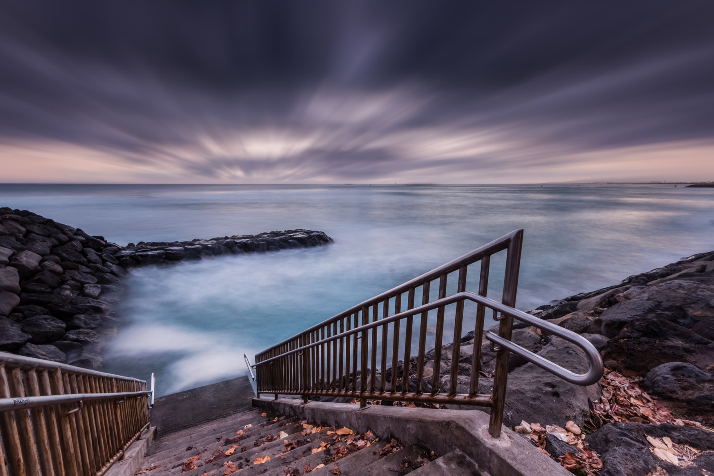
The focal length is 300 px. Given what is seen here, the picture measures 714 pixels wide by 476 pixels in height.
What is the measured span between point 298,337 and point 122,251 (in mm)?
18086

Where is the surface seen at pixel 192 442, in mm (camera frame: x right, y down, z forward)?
(-2648, 3292, 4770)

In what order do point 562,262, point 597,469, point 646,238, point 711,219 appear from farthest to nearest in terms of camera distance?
1. point 711,219
2. point 646,238
3. point 562,262
4. point 597,469

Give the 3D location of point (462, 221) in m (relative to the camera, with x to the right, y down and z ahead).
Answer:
(14.13, -2.27, 39.66)

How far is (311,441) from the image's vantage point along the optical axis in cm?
337

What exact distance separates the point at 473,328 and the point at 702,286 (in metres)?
5.86

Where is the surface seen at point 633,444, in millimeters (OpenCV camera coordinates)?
(1953, 1459, 2092)

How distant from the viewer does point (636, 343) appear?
3.86m

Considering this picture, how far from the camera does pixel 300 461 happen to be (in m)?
2.85

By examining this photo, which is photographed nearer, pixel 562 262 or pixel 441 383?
pixel 441 383

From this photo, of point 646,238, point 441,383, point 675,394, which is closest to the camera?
point 675,394

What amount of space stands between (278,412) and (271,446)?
2.05 metres

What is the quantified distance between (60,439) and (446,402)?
3021 mm

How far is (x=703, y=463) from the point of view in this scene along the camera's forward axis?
2.04 m

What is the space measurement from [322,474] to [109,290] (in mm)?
14697

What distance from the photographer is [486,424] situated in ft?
6.66

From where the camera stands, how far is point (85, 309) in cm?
1034

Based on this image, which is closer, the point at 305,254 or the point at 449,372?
the point at 449,372

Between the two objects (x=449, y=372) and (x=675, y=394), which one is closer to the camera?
(x=675, y=394)

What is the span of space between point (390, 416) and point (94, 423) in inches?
110

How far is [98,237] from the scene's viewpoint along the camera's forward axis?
18.6 metres

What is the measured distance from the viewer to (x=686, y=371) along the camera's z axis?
3207mm

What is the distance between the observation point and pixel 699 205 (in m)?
56.9
